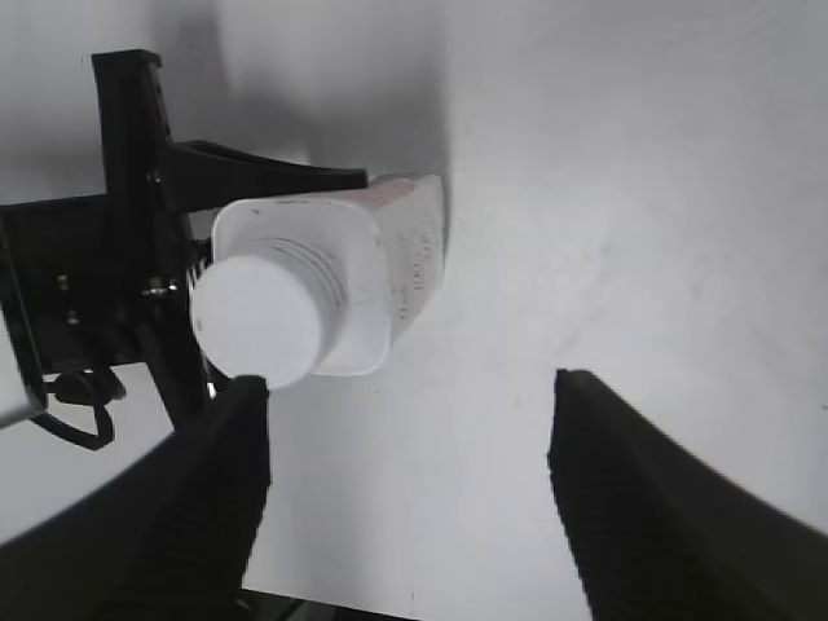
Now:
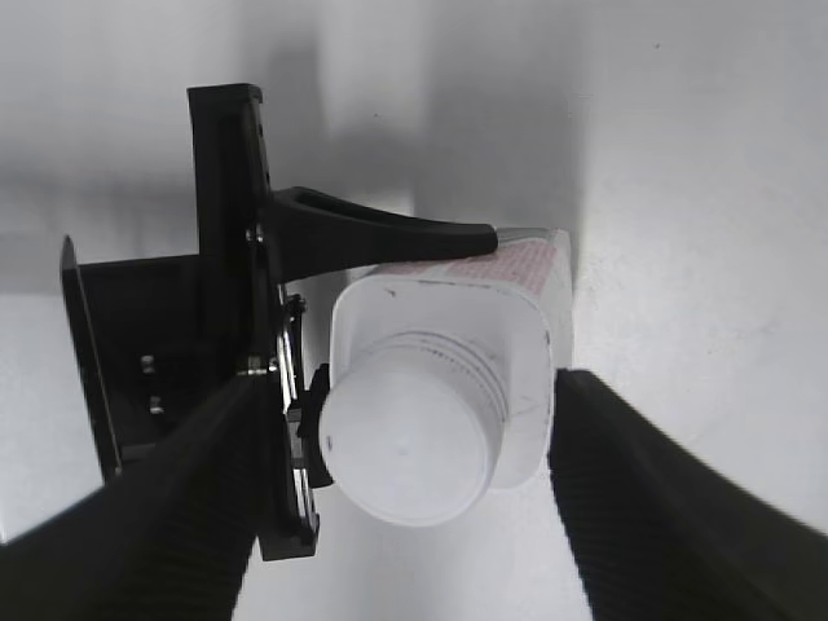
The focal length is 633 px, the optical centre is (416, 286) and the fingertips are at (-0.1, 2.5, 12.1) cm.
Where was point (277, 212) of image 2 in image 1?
[170, 155]
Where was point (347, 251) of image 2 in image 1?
[234, 188]
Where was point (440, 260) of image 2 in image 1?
[311, 192]
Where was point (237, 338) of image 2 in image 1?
[141, 264]
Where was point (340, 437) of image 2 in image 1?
[208, 320]
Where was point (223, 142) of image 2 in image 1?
[123, 99]
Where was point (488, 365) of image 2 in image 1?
[327, 262]
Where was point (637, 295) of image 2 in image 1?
[499, 228]
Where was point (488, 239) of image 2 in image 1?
[356, 178]
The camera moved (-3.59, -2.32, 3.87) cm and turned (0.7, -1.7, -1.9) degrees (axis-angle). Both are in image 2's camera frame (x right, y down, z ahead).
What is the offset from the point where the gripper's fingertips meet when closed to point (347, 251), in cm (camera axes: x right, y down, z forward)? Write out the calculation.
Match in image 1: (234, 188)
Lens distortion: small
With the camera's turn undone = (234, 188) rotated by (-0.7, 1.7, 1.9) degrees = (258, 191)
Shift in x = 258 - 347 = -89 px
Pixels from centre = 258 - 416 = -158 px
Depth = (focal length · move right - pixels from centre · move ahead) / shift = (633 · (-3.59) - (-158) · 3.87) / (-89) = (-2272.47 - (-611.46)) / (-89) = -1661.01 / (-89) = 18.7 cm
Right of the camera = (x - centre x) · depth / focal length = (347 - 416) · 18.7 / 633 = -2.0 cm
Down from the camera = (y - centre y) · depth / focal length = (251 - 286) · 18.7 / 633 = -1.0 cm
Offset = (right, down, depth) - fingertips = (-2.0, -1.0, 18.7) - (-0.1, 2.5, 12.1) = (-1.9, -3.5, 6.6) cm
Between the fingers? no
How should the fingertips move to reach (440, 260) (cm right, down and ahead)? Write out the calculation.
Match in image 1: (311, 192)
Lens distortion: small
With the camera's turn undone = (311, 192) rotated by (-0.7, 1.7, 1.9) degrees = (333, 197)
Shift in x = 333 - 440 = -107 px
Pixels from centre = 333 - 416 = -83 px
Depth = (focal length · move right - pixels from centre · move ahead) / shift = (633 · (-3.59) - (-83) · 3.87) / (-107) = (-2272.47 - (-321.21)) / (-107) = -1951.26 / (-107) = 18.2 cm
Right of the camera = (x - centre x) · depth / focal length = (440 - 416) · 18.2 / 633 = 0.7 cm
Down from the camera = (y - centre y) · depth / focal length = (260 - 286) · 18.2 / 633 = -0.7 cm
Offset = (right, down, depth) - fingertips = (0.7, -0.7, 18.2) - (-0.1, 2.5, 12.1) = (0.8, -3.2, 6.1) cm
Between the fingers? no
